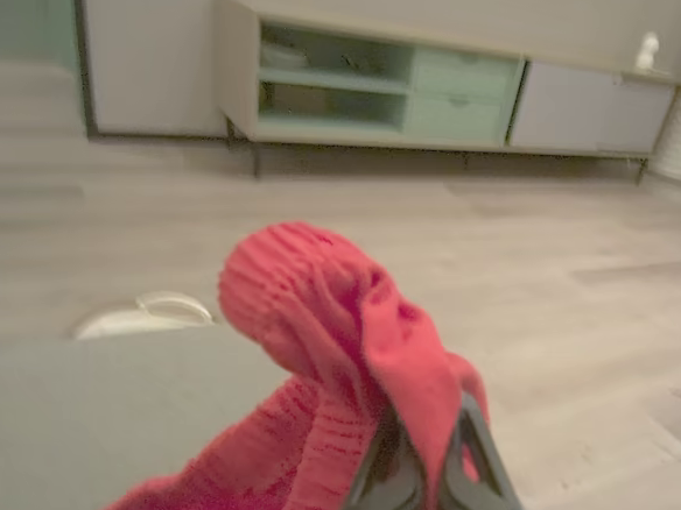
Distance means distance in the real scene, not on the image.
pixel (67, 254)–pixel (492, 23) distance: 189.9 centimetres
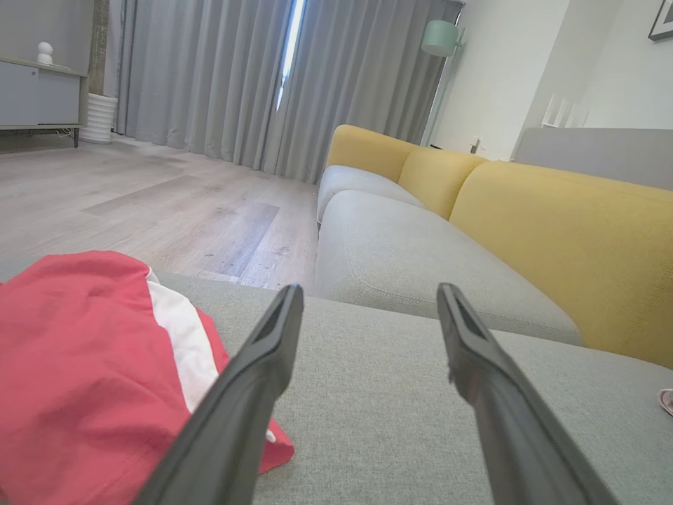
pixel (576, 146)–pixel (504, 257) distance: 68.1 centimetres
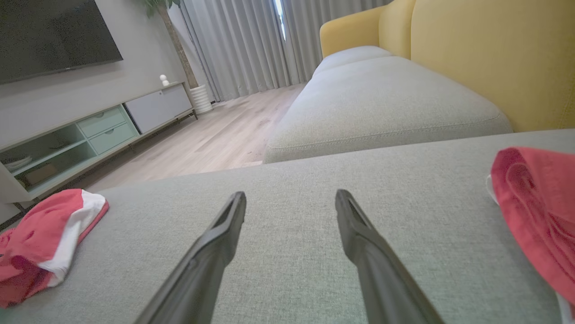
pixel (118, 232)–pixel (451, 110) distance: 63.2 centimetres
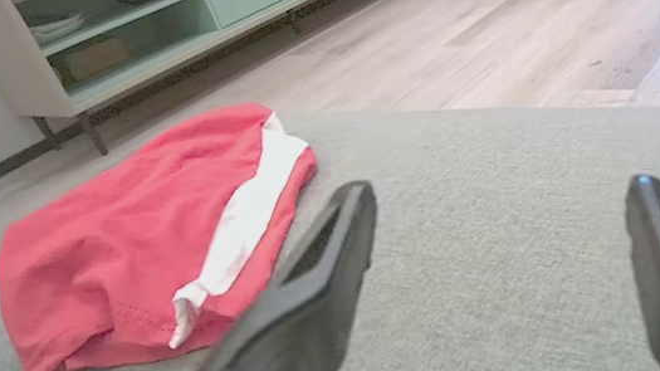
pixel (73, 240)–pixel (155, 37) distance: 204.5 centimetres
